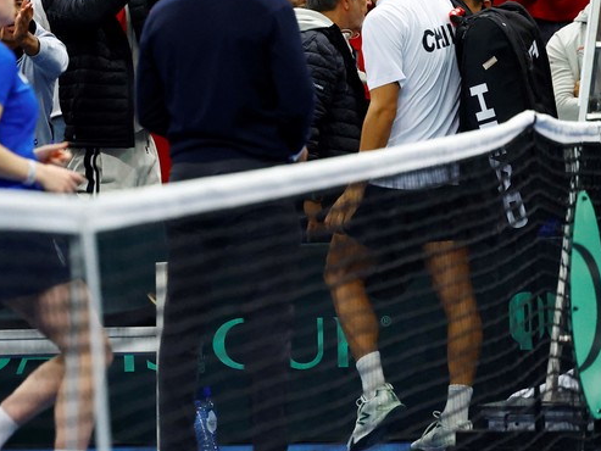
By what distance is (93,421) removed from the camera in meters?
8.76

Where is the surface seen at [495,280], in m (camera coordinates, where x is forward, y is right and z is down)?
(13.21, 0.79, 0.22)

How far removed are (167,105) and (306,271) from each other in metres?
1.12

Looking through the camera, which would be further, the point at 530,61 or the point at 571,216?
the point at 530,61

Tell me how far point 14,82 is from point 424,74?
4765 millimetres

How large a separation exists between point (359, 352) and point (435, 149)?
4092 mm

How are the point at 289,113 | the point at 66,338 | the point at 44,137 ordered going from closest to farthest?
the point at 66,338 < the point at 289,113 < the point at 44,137

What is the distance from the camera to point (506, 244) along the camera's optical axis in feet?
41.6

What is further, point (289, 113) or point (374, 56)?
point (374, 56)

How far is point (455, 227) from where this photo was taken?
41.9 feet

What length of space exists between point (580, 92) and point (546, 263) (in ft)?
8.07

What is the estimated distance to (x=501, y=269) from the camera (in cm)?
1315

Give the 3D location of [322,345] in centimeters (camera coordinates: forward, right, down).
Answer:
(1696, 11, 62)

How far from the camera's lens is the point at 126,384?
1901cm

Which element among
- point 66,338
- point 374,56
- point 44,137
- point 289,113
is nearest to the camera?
point 66,338

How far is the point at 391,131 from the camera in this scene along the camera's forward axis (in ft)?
51.2

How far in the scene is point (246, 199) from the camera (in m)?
8.26

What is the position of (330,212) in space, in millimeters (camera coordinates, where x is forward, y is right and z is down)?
(10837, 101, -43)

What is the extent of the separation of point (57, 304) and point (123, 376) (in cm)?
1070

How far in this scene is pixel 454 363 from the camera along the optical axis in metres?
13.8

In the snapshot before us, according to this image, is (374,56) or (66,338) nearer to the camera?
(66,338)

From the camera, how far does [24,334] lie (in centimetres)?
1568

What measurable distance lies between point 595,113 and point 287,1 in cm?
441
